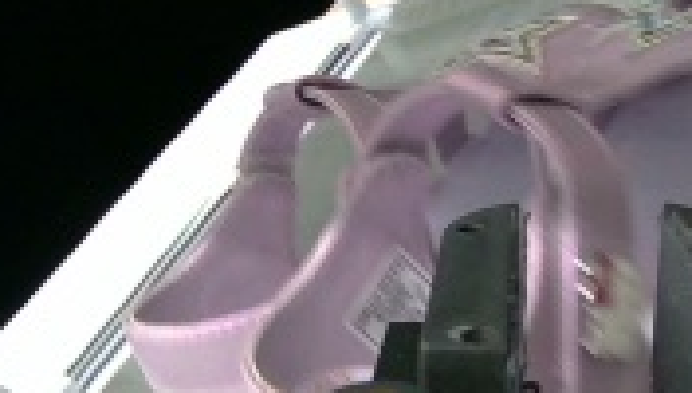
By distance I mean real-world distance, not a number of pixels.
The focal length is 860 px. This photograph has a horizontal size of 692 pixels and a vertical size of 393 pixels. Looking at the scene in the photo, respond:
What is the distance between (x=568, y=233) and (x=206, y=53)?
47.17 inches

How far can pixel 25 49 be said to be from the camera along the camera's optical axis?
3.802 ft

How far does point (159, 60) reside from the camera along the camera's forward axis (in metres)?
1.243

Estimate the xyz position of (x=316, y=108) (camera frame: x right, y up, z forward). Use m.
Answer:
(-0.006, 0.021, 0.205)

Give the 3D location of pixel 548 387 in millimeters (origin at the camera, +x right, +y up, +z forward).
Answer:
(29, -27, 118)

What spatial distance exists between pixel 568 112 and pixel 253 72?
0.452 meters

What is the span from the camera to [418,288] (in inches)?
7.29

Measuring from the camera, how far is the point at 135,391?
1.140ft

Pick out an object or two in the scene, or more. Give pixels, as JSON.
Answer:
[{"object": "sandals", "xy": [658, 112]}]

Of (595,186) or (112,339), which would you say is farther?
(112,339)

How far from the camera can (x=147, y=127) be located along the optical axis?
4.062 ft

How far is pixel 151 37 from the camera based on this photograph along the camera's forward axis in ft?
4.063

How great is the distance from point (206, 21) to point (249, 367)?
1162 millimetres

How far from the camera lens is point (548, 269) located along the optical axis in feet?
0.397

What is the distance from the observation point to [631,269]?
121 millimetres

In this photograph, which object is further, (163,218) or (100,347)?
(163,218)

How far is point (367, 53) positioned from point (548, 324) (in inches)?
13.67
